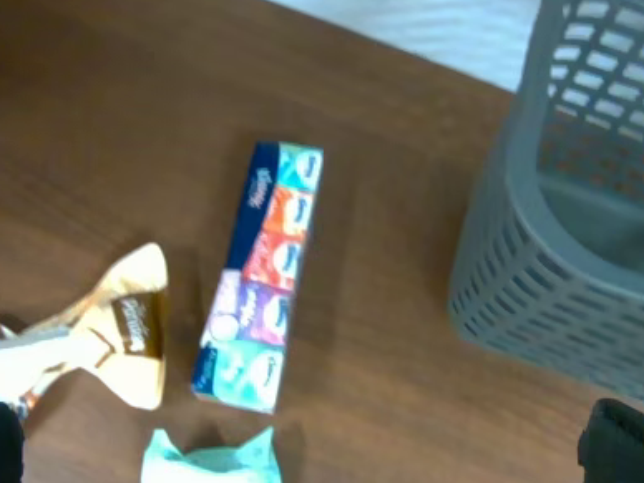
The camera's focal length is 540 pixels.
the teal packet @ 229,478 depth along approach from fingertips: 9.1 in.
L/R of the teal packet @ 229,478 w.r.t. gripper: Left.
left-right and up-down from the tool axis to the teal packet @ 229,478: 3.0 in to the left / 11.3 in down.
